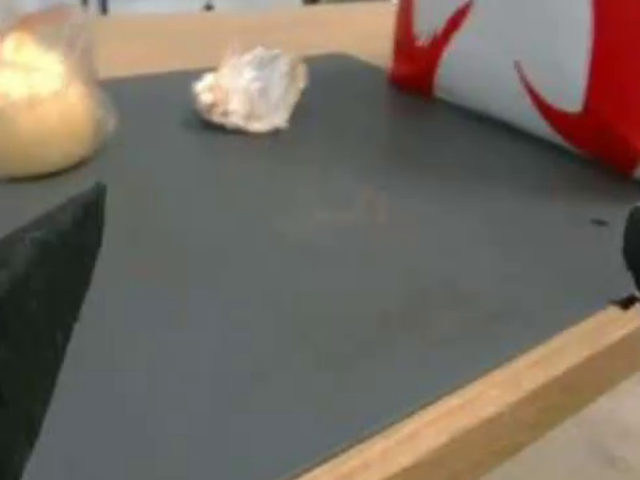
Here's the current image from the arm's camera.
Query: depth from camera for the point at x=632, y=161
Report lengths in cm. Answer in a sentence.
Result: The point at x=632, y=161 has a depth from the camera of 40 cm.
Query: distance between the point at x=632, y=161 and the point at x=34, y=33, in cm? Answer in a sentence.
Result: Measured point to point, the point at x=632, y=161 and the point at x=34, y=33 are 36 cm apart.
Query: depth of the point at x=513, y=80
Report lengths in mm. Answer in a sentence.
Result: Looking through the camera, the point at x=513, y=80 is about 443 mm away.
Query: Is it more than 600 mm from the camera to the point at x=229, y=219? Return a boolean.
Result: False
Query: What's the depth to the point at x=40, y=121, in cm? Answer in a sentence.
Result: The z-distance from the camera to the point at x=40, y=121 is 33 cm.
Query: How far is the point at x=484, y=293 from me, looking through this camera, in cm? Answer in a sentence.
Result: Looking through the camera, the point at x=484, y=293 is about 29 cm away.
